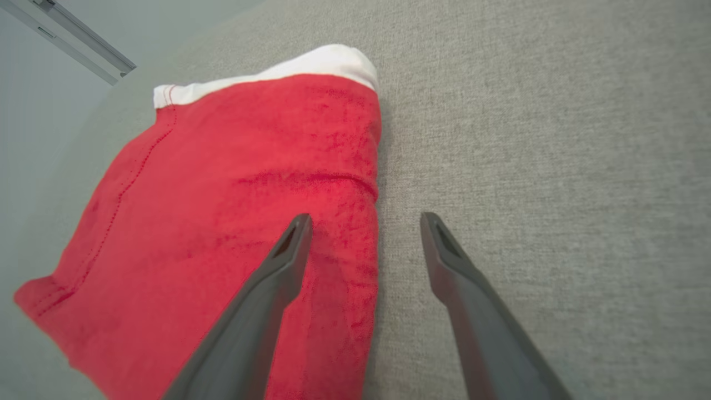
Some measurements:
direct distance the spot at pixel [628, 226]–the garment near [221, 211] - 16.2 centimetres
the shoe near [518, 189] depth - Can't see any shoe
